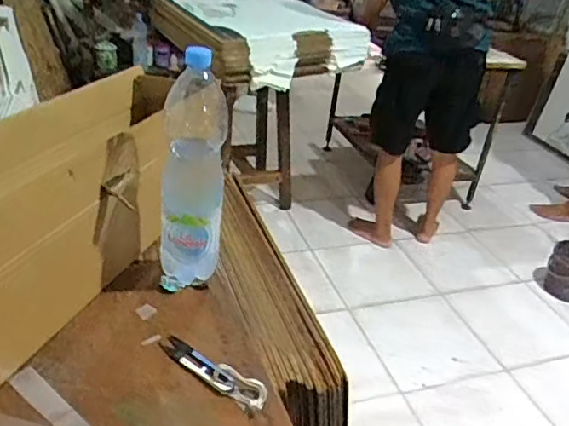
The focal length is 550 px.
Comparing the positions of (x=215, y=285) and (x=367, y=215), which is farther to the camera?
(x=367, y=215)

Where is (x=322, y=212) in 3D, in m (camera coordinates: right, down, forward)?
(0.185, -0.002, 2.685)

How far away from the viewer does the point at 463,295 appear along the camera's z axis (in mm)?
2237

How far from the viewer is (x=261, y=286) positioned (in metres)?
0.860

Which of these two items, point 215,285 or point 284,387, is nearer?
point 284,387

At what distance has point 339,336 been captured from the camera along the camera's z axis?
6.329ft

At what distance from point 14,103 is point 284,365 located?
1783 millimetres

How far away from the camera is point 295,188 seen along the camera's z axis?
2.742 m

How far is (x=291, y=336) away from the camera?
0.767 metres

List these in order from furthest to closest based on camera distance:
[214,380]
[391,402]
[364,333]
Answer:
[364,333] > [391,402] > [214,380]

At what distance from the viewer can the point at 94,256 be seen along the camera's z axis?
0.752 m

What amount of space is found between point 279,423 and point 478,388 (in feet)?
4.440

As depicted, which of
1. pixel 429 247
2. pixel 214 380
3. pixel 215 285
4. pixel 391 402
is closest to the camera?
pixel 214 380

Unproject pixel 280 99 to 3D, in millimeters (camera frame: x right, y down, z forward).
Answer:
(-15, -448, 2168)

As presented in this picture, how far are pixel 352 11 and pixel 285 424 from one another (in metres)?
2.376

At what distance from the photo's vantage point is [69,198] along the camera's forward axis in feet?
2.203

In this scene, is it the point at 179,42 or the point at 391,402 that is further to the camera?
the point at 179,42

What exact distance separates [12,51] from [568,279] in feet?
7.699

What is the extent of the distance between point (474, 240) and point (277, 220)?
940 millimetres

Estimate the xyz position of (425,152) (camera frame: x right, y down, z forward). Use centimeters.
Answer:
(71.7, -30.6, 279.8)

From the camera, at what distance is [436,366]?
1.870 m

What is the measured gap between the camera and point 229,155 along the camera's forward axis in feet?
8.590

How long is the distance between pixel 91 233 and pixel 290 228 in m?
1.845
